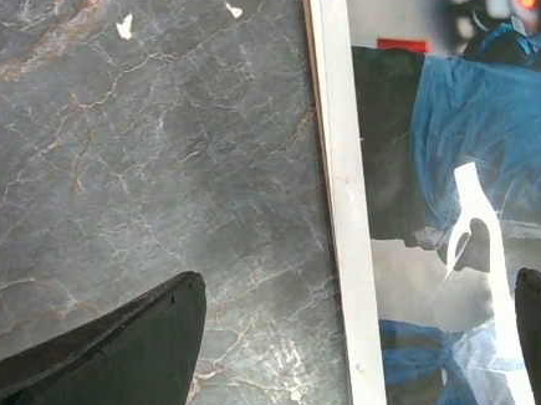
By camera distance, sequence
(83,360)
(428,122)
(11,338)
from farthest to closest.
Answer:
(11,338) → (428,122) → (83,360)

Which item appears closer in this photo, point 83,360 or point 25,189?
point 83,360

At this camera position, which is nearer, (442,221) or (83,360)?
(83,360)

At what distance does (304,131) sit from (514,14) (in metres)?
0.112

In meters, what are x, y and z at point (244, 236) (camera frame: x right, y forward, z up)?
(-0.011, 0.254, -0.016)

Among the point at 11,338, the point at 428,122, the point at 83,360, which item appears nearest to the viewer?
the point at 83,360

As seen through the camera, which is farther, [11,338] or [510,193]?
[11,338]

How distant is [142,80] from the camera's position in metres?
0.250

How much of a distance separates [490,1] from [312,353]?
185 millimetres

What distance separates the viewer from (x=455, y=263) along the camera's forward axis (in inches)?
9.73

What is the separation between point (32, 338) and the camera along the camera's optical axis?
264 millimetres

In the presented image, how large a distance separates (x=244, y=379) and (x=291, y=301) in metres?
0.044

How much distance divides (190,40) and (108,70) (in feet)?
0.124

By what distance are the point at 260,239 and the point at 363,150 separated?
0.063 meters

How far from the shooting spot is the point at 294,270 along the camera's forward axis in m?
0.254

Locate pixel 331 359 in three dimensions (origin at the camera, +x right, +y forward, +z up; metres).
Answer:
(0.030, 0.257, -0.076)

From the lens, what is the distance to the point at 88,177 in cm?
25.5

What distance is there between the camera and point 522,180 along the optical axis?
0.242 m

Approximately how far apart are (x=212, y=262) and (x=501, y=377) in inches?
6.01

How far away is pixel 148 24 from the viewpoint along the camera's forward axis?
0.812ft

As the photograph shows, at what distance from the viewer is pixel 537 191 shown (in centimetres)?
24.2

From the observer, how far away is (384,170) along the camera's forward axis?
24.4 centimetres

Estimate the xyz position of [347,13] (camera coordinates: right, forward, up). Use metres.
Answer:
(0.035, 0.238, 0.084)
